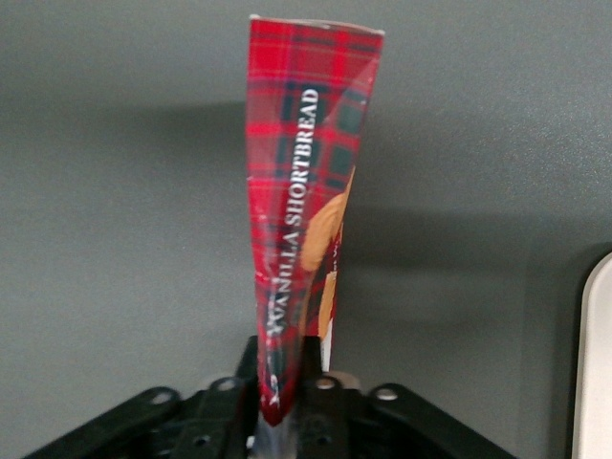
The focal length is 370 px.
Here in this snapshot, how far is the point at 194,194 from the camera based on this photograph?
0.714ft

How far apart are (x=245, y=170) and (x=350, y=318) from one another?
0.355 feet

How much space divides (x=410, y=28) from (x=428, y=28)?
0.010 m

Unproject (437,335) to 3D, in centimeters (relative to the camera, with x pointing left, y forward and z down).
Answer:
(-7.9, 22.6, 6.1)

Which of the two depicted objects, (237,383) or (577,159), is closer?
(237,383)

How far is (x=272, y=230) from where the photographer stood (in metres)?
0.106

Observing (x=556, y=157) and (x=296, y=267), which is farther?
(x=556, y=157)

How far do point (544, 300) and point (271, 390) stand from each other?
0.191 metres

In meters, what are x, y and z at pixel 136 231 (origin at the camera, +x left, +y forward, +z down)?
(0.102, 0.220, -0.002)

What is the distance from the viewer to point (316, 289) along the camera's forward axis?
16.2 cm

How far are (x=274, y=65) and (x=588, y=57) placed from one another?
0.686ft

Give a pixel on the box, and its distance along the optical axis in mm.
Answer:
(306, 191), 105 mm

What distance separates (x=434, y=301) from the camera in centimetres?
22.4

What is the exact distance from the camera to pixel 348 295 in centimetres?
22.3

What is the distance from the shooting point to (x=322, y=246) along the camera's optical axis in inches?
4.36

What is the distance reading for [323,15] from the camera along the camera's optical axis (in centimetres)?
20.9

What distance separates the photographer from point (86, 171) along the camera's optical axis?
21.6 cm

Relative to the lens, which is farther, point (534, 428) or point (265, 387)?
point (534, 428)
